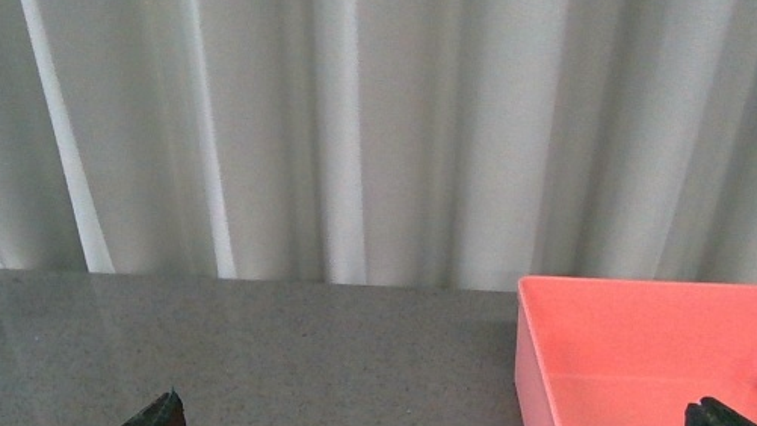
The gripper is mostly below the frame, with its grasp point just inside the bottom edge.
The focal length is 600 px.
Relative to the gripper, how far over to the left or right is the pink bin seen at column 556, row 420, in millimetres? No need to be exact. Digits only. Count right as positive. +102
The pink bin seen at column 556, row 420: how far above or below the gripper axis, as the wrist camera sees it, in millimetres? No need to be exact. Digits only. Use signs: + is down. +190
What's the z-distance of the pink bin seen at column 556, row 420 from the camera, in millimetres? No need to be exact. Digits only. 368
